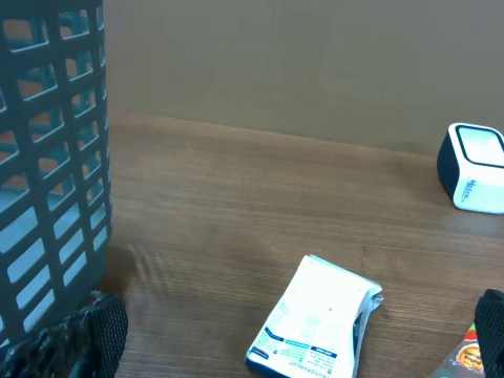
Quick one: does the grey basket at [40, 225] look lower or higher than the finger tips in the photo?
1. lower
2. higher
2.
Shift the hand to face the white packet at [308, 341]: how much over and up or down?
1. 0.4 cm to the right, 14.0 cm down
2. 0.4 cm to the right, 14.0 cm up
1.
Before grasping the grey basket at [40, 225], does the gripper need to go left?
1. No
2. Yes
2.
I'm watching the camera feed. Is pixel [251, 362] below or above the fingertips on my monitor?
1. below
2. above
1.
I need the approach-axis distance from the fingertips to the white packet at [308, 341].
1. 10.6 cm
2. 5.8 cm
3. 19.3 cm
1.
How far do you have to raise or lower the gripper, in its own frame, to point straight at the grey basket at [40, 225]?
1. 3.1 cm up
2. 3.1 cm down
2.
